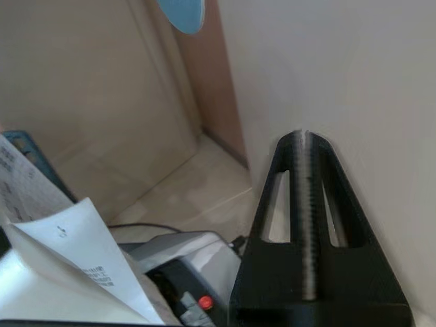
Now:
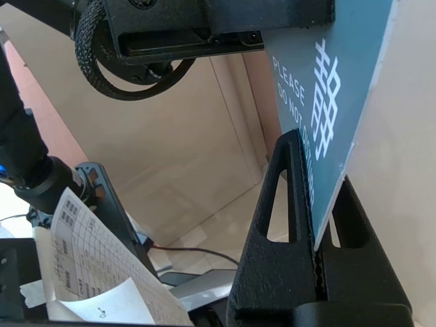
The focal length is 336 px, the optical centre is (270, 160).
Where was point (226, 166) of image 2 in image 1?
[161, 137]
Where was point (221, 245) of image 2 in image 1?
[162, 217]
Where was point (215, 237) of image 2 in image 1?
[155, 211]
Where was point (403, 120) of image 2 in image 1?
[325, 66]
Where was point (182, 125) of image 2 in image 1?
[111, 94]
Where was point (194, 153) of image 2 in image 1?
[127, 125]
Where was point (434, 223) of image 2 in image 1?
[358, 162]
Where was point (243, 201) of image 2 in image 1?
[181, 172]
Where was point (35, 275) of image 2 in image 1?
out of view
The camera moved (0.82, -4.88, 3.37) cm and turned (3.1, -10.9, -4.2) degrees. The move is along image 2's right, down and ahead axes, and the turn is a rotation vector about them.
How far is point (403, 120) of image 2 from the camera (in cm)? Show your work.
Match in image 1: (325, 66)
Lens distortion: small
With the camera's turn undone = (325, 66) rotated by (-3.1, 10.9, 4.2) degrees = (399, 88)
Shift in y = 88 - 120 = -32 px
Pixels from centre = 88 - 160 = -72 px
Depth = (focal length · move down - pixels from centre · move ahead) / shift = (336 · (-4.88) - (-72) · 3.37) / (-32) = (-1639.68 - (-242.64)) / (-32) = -1397.04 / (-32) = 43.7 cm
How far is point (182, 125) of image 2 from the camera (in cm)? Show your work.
Match in image 1: (111, 94)
Lens distortion: small
With the camera's turn undone = (111, 94) rotated by (-3.1, 10.9, 4.2) degrees = (189, 108)
Shift in y = 108 - 125 = -17 px
Pixels from centre = 108 - 160 = -52 px
Depth = (focal length · move down - pixels from centre · move ahead) / shift = (336 · (-4.88) - (-52) · 3.37) / (-17) = (-1639.68 - (-175.24)) / (-17) = -1464.44 / (-17) = 86.1 cm
